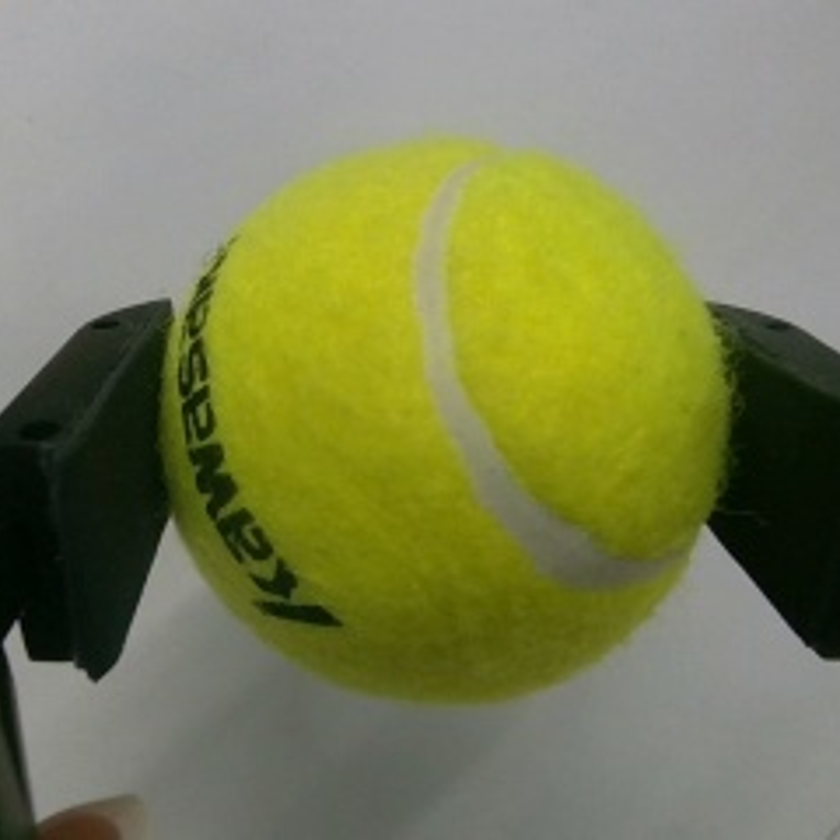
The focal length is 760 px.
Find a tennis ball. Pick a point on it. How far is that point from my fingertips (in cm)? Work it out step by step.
Where the fingertips would meet: at (414, 387), depth ≈ 10.8 cm
Tennis ball: at (446, 400), depth ≈ 5.7 cm
Ahead = object depth − fingertip depth = 5.7 − 10.8 = -5.1 cm
Right of the fingertips ≈ 0.0 cm
Down from the fingertips ≈ 0.3 cm
Total distance = √(ahead² + right² + down²) = √((-5.1)² + 0.0² + 0.3²) = 5.1 cm
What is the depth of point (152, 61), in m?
0.211
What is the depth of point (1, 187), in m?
0.198
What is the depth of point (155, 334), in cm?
9.6
